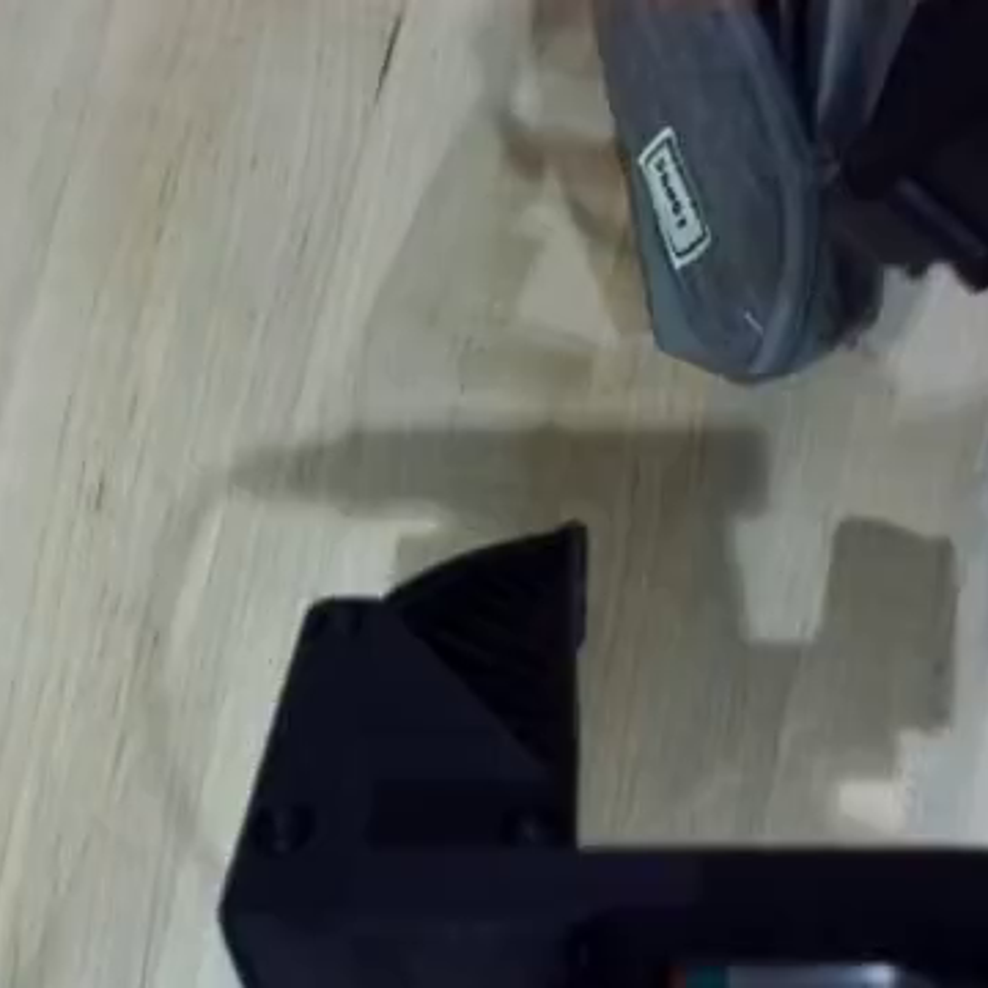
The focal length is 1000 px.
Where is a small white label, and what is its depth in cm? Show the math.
Pixel: (687, 234)
Opposite edges: (653, 144), (694, 258)
Apparent size = sqrt((694 - 653)**2 + (258 - 144)**2) = 121 px
Real size ~ 3.7 cm
Distance from the camera = focal length * real size / apparent size = 1000 * 3.7 / 121 = 30.6 cm
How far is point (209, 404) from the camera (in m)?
0.333
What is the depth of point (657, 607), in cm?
33.7
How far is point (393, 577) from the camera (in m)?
0.332
